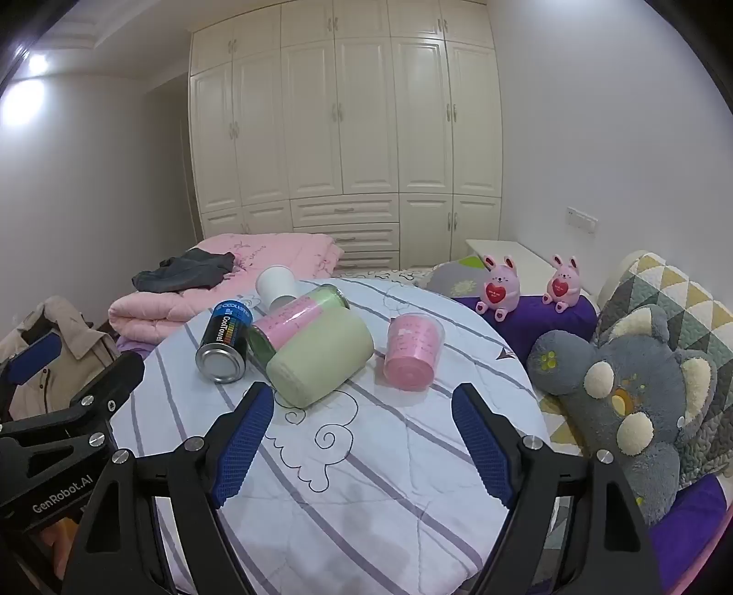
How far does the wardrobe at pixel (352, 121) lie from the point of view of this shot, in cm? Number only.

162.6

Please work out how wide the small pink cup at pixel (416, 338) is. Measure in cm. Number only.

5.6

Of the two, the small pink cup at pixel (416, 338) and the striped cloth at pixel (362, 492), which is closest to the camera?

striped cloth

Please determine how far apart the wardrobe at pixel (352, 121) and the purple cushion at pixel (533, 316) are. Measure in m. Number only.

1.726

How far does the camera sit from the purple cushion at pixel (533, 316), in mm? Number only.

683

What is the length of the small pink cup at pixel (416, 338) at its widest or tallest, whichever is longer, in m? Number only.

0.087

